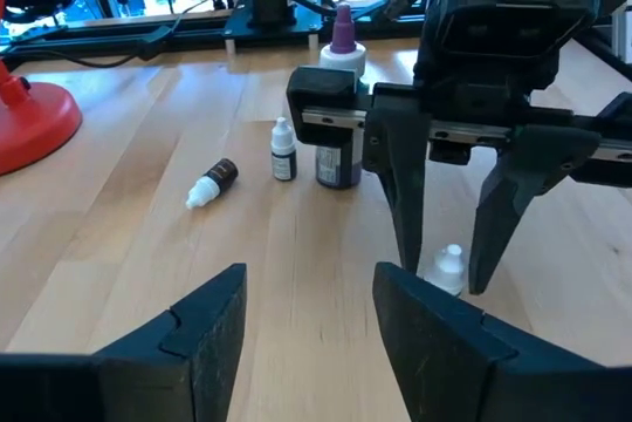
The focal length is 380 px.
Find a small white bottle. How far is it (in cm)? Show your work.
Position in the image: (281, 144)
Edge pixels: (281, 117), (285, 180)
Size in pixels = √((285 - 281)² + (180 - 117)²) = 63 px
Real size ≈ 4.8 cm
Distance from the camera = focal length · real size / size in pixels = 380 · 4.8 / 63 = 29.0 cm
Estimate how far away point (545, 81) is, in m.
0.175
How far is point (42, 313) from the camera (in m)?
0.222
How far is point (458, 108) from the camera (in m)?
0.188
